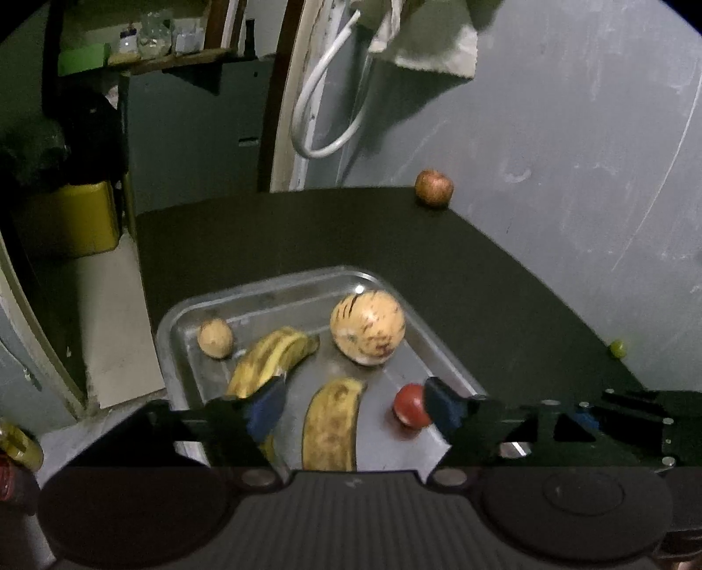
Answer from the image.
| the striped melon at (367, 325) aperture needed | 56 millimetres |
| farther one between the red tomato at (410, 409) and the white hose at (299, 120) | the white hose |
| the small green fruit at (617, 348) to the metal tray at (271, 286) dist | 446 millimetres |
| deeper of the metal tray at (271, 286) and the small tan fruit at (214, 336) | the metal tray |
| measured depth of the apple at (433, 187) | 483 millimetres |
